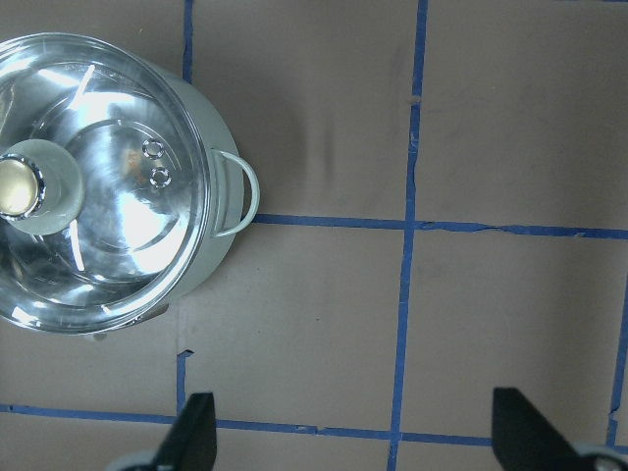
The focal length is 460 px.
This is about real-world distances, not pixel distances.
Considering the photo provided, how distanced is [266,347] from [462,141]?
30.6 centimetres

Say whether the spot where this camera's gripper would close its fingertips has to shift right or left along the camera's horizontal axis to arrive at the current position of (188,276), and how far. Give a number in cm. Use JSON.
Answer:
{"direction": "left", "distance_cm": 12.1}

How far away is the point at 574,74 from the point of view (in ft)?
1.506

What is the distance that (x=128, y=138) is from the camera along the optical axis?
414 millimetres

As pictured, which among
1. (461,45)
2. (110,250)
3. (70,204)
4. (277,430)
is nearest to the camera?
(70,204)

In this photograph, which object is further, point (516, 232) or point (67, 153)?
point (516, 232)

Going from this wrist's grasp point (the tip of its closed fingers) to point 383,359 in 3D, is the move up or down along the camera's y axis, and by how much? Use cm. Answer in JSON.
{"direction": "down", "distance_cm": 7.9}

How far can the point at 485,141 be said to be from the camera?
1.548 feet

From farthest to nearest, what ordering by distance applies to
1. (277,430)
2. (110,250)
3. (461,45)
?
(277,430) > (461,45) > (110,250)

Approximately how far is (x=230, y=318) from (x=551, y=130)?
1.294ft

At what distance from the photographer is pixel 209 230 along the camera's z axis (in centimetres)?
37.3

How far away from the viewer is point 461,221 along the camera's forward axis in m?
0.482

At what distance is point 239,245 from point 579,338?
1.241ft

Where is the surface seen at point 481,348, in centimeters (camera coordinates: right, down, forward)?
(17.9, 12.3, 49.5)

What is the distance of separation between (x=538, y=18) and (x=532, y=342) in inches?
13.22

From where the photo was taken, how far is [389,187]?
0.483 meters

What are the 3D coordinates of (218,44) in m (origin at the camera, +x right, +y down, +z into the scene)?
(-0.102, -0.200, 0.477)

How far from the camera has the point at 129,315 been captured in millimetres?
375

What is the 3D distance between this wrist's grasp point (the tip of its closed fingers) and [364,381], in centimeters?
36.4

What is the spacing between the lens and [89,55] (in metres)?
0.358

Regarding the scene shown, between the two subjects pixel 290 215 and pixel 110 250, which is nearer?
pixel 110 250

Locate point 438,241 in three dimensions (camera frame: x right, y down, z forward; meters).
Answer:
(0.130, 0.007, 0.486)

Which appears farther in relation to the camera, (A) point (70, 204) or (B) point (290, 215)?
(B) point (290, 215)

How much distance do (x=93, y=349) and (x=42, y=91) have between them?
0.285 metres

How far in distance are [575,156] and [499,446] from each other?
415 mm

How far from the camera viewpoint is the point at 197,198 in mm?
365

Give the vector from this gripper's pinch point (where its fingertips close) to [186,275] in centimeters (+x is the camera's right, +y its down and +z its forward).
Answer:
(-12.2, -2.4, 23.0)
